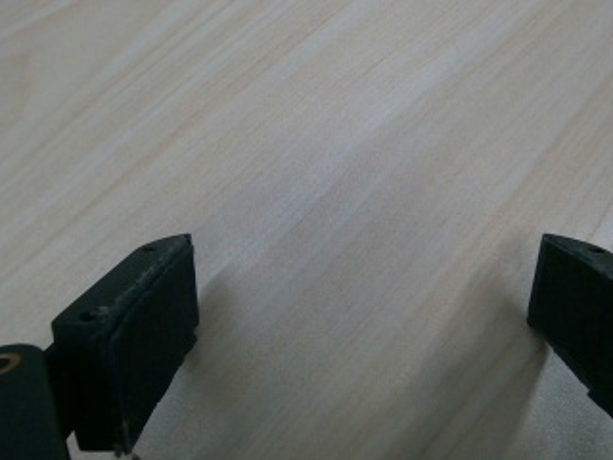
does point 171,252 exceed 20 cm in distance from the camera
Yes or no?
no

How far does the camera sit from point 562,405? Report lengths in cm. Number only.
9.4

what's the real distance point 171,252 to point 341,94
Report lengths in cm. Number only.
7.7

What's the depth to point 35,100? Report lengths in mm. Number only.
137

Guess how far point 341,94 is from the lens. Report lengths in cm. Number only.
13.0

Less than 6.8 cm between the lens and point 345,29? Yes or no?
no

